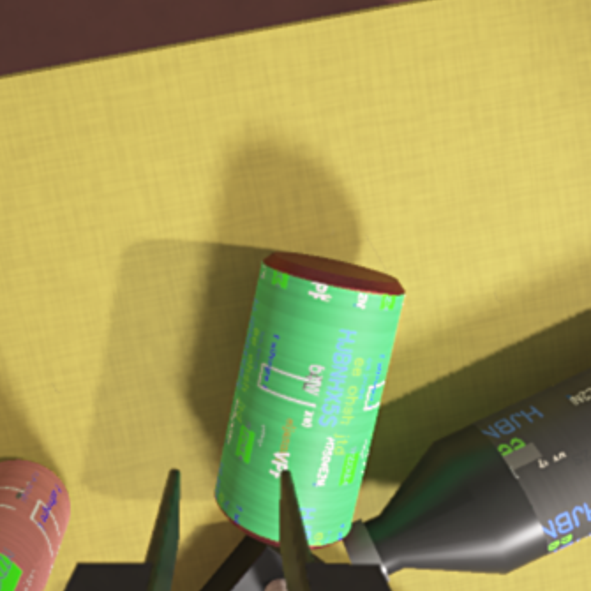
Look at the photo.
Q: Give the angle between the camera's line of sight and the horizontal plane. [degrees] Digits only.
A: 75
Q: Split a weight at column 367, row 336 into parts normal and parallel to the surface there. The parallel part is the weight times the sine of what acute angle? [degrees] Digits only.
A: 23
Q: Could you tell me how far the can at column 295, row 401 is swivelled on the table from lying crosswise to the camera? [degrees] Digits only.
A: 78
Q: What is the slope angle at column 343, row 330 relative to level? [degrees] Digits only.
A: 2
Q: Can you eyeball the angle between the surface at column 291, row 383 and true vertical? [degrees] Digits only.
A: 64
